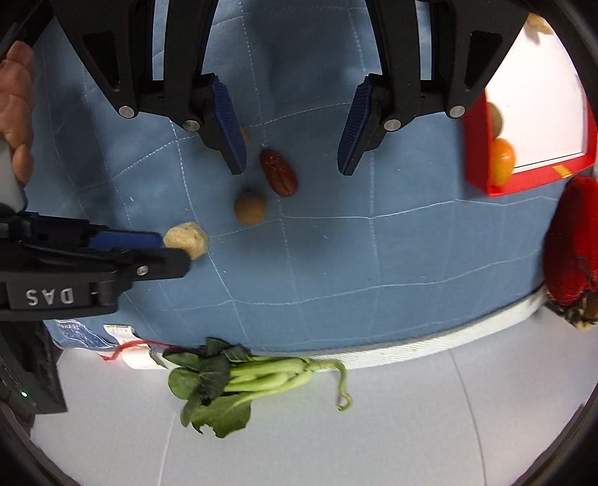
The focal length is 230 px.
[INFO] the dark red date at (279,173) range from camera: 133 mm
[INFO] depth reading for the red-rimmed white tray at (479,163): 111 mm
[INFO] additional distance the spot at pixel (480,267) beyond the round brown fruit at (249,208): 29 mm
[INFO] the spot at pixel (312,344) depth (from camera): 226 mm
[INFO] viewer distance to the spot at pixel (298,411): 215 mm
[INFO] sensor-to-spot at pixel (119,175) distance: 140 mm
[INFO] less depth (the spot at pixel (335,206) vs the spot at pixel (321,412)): the spot at pixel (335,206)
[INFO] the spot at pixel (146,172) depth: 141 mm
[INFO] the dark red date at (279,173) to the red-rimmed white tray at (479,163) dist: 135 mm
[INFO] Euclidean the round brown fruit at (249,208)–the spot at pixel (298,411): 249 mm
